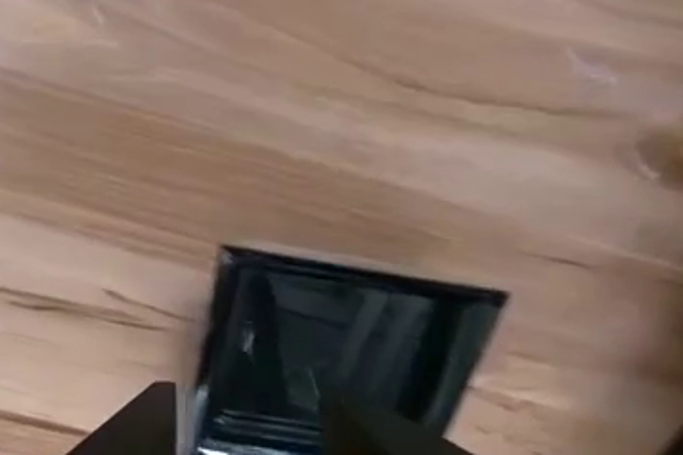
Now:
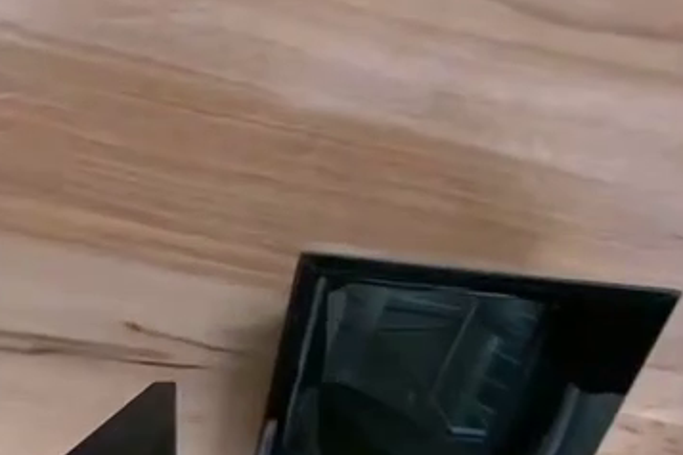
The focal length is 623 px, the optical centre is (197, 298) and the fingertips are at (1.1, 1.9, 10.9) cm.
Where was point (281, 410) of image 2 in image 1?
[215, 368]
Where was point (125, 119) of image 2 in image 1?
[110, 145]
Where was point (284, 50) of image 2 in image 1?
[224, 102]
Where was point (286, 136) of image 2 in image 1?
[222, 162]
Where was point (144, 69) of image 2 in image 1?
[125, 111]
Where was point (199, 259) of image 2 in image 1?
[161, 247]
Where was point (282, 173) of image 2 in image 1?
[219, 188]
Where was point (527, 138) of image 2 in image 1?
[401, 172]
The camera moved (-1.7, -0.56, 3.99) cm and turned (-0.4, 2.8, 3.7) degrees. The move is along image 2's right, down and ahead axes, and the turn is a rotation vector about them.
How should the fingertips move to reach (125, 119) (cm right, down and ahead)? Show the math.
In image 1: (110, 145)
Lens distortion: small
Without the rotation = (110, 145) rotated by (0.4, -2.8, -3.7) degrees = (69, 146)
Parallax in x = 69 − 125 = -56 px
Pixels from centre = 69 − 197 = -128 px
Depth = (focal length × move right − pixels from centre × move ahead) ÷ parallax = (623 × (-1.7) − (-128) × 3.99) ÷ (-56) = (-1059.1 − (-510.72)) ÷ (-56) = -548.38 ÷ (-56) = 9.8 cm
Right of the camera = (x − centre x) × depth ÷ focal length = (125 − 197) × 9.8 ÷ 623 = -1.1 cm
Down from the camera = (y − centre y) × depth ÷ focal length = (119 − 298) × 9.8 ÷ 623 = -2.8 cm
Offset = (right, down, depth) − fingertips = (-1.1, -2.8, 9.8) − (1.1, 1.9, 10.9) = (-2.2, -4.7, -1.1) cm
Between the fingers? no
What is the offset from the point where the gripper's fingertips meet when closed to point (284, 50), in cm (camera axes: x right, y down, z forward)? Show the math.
In image 1: (224, 102)
Lens distortion: small
Without the rotation = (224, 102) rotated by (0.4, -2.8, -3.7) degrees = (181, 97)
Parallax in x = 181 − 284 = -103 px
Pixels from centre = 181 − 197 = -16 px
Depth = (focal length × move right − pixels from centre × move ahead) ÷ parallax = (623 × (-1.7) − (-16) × 3.99) ÷ (-103) = (-1059.1 − (-63.84)) ÷ (-103) = -995.26 ÷ (-103) = 9.7 cm
Right of the camera = (x − centre x) × depth ÷ focal length = (284 − 197) × 9.7 ÷ 623 = 1.4 cm
Down from the camera = (y − centre y) × depth ÷ focal length = (50 − 298) × 9.7 ÷ 623 = -3.9 cm
Offset = (right, down, depth) − fingertips = (1.4, -3.9, 9.7) − (1.1, 1.9, 10.9) = (0.3, -5.8, -1.2) cm
Between the fingers? no
